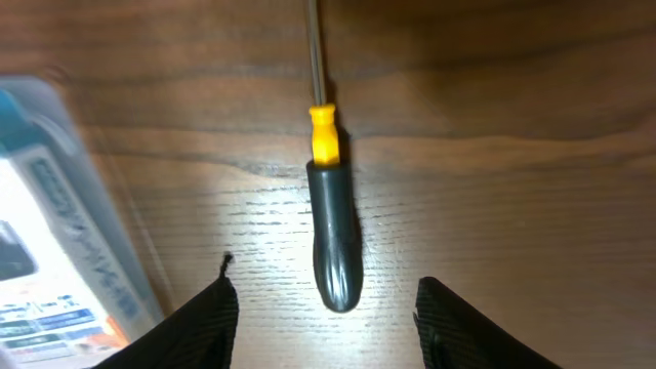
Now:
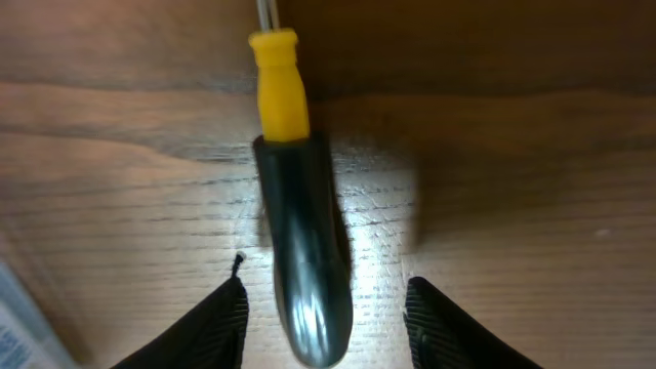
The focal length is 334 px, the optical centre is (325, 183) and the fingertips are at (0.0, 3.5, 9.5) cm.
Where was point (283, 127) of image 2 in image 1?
[325, 159]
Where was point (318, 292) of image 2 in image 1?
[343, 261]
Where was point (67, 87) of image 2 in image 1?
[189, 131]
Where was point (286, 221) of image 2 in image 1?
[323, 217]
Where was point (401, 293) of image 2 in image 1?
[395, 265]
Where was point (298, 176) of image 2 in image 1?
[333, 187]
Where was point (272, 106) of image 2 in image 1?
[319, 147]
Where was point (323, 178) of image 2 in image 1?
[346, 189]
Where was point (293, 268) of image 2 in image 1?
[326, 247]
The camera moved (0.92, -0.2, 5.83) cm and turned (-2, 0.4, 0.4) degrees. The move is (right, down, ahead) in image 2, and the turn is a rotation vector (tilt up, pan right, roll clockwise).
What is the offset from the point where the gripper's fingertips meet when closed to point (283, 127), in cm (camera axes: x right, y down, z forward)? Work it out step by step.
Same point in image 1: (325, 159)
Lens distortion: small
Corrected for the turn = (325, 159) rotated by (2, -0.4, -0.4) degrees = (322, 147)
Disparity in x = 322 - 283 = 39 px
Pixels from centre = 322 - 325 = -3 px
Depth = (focal length * move right - pixels from centre * move ahead) / disparity = (334 * 0.92 - (-3) * 5.83) / 39 = (307.28 - (-17.49)) / 39 = 324.77 / 39 = 8.3 cm
Right of the camera = (x - centre x) * depth / focal length = (283 - 325) * 8.3 / 334 = -1.0 cm
Down from the camera = (y - centre y) * depth / focal length = (127 - 183) * 8.3 / 334 = -1.4 cm
Offset = (right, down, depth) - fingertips = (-1.0, -1.4, 8.3) - (0.0, 3.5, 9.5) = (-1.0, -4.9, -1.2) cm
Between the fingers? no
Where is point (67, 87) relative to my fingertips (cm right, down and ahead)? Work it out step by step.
Same point in image 1: (189, 131)
Lens distortion: small
Corrected for the turn = (189, 131) rotated by (2, -0.4, -0.4) degrees = (185, 120)
Disparity in x = 185 - 67 = 118 px
Pixels from centre = 185 - 325 = -140 px
Depth = (focal length * move right - pixels from centre * move ahead) / disparity = (334 * 0.92 - (-140) * 5.83) / 118 = (307.28 - (-816.2)) / 118 = 1123.48 / 118 = 9.5 cm
Right of the camera = (x - centre x) * depth / focal length = (67 - 325) * 9.5 / 334 = -7.3 cm
Down from the camera = (y - centre y) * depth / focal length = (87 - 183) * 9.5 / 334 = -2.7 cm
Offset = (right, down, depth) - fingertips = (-7.3, -2.7, 9.5) - (0.0, 3.5, 9.5) = (-7.3, -6.2, 0.0) cm
Between the fingers? no
